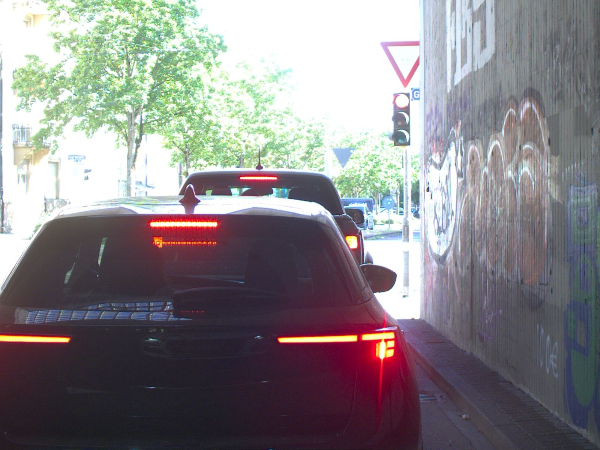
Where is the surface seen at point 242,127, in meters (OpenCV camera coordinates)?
(-3.03, -5.06, 67.27)

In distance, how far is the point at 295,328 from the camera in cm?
438

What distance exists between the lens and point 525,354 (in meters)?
9.83

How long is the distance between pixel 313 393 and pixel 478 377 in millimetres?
6498

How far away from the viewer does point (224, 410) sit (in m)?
4.30

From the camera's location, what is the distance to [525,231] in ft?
32.4

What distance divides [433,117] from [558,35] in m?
6.96

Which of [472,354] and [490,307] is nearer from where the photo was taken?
[490,307]

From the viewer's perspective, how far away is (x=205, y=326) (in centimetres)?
433

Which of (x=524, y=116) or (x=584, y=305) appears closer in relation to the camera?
(x=584, y=305)

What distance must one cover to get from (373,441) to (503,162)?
683 centimetres

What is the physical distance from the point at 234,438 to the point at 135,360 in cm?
43

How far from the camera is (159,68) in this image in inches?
2119

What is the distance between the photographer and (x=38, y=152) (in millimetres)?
61971

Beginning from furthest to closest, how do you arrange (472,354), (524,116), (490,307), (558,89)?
1. (472,354)
2. (490,307)
3. (524,116)
4. (558,89)

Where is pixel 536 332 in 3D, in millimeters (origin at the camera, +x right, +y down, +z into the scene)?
(1735, 781, 9419)

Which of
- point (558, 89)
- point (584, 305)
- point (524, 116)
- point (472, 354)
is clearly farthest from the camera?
point (472, 354)

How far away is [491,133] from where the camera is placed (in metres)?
11.4

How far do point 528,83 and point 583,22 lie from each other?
178cm

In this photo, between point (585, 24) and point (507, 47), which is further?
point (507, 47)

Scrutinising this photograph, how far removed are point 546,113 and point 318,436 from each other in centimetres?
505

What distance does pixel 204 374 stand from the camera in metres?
4.31

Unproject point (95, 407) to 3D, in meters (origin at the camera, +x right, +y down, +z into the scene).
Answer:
(-0.69, 0.61, 4.35)
